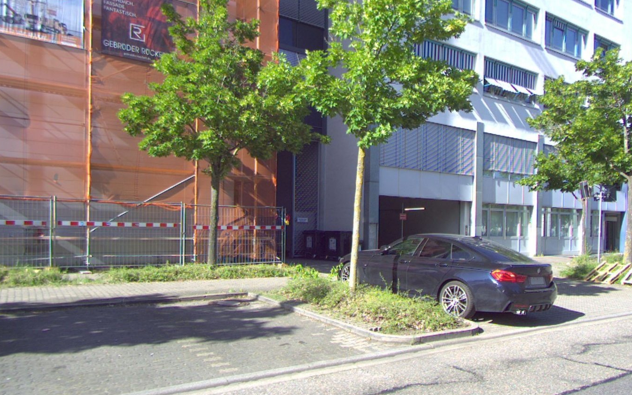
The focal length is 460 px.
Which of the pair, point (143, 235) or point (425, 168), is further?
point (425, 168)

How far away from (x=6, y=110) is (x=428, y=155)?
55.6ft

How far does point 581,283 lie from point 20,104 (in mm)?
16325

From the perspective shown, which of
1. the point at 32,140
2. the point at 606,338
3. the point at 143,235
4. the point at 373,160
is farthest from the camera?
the point at 373,160

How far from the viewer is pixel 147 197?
48.1 feet

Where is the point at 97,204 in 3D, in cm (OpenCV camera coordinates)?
(-671, 20, 1395)

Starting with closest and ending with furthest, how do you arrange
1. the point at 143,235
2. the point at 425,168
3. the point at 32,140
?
1. the point at 32,140
2. the point at 143,235
3. the point at 425,168

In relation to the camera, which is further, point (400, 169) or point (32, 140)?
point (400, 169)

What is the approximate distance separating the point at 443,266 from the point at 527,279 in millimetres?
1341

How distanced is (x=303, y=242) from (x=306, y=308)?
13.8m

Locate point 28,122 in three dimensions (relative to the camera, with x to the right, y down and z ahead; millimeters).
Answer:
(-8160, -2036, 13001)

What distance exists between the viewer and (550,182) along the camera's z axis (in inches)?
919

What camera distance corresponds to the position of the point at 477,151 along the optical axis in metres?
24.2

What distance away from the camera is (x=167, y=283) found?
982 centimetres

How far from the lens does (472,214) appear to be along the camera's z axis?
78.3ft

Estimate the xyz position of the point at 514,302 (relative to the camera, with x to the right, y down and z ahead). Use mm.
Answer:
(3176, 1616, 7429)

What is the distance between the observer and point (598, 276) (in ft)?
47.2

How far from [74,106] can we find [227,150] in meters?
4.86

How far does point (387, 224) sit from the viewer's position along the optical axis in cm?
2897

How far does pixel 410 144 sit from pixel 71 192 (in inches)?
563

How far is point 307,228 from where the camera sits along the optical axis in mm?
21369

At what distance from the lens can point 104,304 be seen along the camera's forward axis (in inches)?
297

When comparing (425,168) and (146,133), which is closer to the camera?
(146,133)
